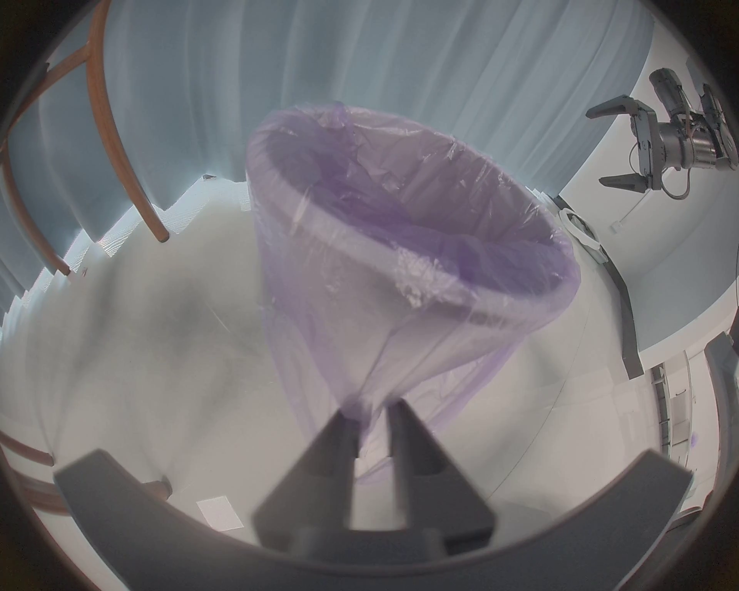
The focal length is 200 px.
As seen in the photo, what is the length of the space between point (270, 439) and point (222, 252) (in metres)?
0.293

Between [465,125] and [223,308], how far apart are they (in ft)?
2.524

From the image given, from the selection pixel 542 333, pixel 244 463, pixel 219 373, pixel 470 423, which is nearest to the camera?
pixel 244 463

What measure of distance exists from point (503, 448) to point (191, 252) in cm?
62.7

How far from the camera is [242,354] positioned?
22.9 cm

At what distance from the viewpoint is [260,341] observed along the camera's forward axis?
244 millimetres

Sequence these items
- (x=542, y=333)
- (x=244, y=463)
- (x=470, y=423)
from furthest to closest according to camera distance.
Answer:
(x=542, y=333), (x=470, y=423), (x=244, y=463)

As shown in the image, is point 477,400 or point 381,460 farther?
point 477,400

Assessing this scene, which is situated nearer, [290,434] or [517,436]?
[290,434]

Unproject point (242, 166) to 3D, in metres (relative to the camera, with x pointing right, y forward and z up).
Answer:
(-0.256, 0.316, 0.262)

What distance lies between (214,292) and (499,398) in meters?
0.494

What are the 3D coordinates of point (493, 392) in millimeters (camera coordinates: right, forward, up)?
(214, 290, -167)

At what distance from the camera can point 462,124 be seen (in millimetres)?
445

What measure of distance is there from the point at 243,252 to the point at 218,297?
90 mm

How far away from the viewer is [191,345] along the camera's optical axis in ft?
0.690

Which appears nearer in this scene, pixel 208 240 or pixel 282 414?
pixel 282 414

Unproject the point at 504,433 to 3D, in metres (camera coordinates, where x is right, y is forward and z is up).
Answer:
(0.228, 0.255, -0.233)

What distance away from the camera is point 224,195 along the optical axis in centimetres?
34.7

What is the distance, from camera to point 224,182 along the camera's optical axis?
0.365 metres

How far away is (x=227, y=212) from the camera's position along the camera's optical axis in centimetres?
32.9

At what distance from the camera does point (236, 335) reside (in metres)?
0.237

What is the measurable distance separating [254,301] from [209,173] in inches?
12.64

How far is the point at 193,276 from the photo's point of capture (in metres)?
0.253
